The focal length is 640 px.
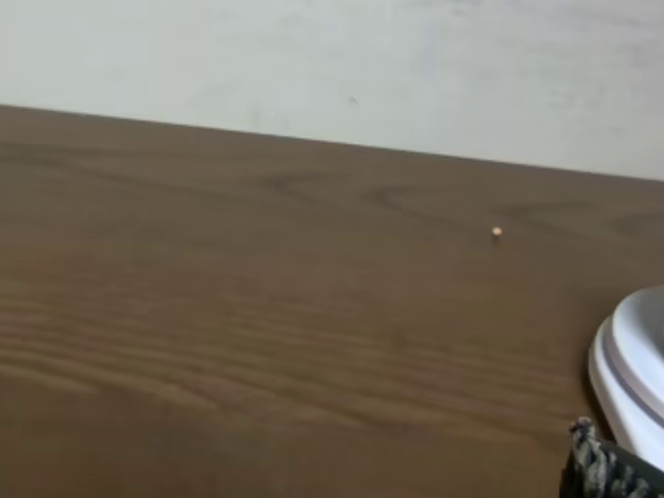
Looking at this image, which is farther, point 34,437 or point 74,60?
point 74,60

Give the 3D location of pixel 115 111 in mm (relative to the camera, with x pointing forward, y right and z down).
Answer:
(597, -207, -131)

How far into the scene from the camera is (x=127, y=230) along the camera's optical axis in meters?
0.437

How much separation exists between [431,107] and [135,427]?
0.411m

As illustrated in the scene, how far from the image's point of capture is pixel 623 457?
3.63 inches

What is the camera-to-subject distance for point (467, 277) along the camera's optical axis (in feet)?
1.466

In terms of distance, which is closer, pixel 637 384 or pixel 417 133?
pixel 637 384

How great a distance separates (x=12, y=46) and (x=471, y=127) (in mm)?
428

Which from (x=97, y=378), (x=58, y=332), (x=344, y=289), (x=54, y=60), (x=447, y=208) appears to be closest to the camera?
(x=97, y=378)

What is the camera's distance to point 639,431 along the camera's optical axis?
0.313m

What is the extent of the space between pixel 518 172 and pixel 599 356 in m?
0.285

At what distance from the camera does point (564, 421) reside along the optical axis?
13.46 inches

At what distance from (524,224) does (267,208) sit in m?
0.205

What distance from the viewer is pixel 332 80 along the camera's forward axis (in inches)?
22.91

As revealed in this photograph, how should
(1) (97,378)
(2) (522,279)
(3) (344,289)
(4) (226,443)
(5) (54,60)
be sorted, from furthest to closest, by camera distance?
(5) (54,60)
(2) (522,279)
(3) (344,289)
(1) (97,378)
(4) (226,443)

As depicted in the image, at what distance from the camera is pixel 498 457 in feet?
1.036

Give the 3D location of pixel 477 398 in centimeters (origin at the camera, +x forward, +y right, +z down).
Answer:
(34.8, 7.6, 7.9)

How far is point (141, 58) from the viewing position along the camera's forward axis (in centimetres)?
57.0

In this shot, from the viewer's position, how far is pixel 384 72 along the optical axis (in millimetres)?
579

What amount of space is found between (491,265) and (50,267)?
0.297 m

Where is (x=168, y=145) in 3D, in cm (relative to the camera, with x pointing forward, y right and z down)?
(56.1, -14.5, -9.2)

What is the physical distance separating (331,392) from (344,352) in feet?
0.107

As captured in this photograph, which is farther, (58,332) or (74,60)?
(74,60)
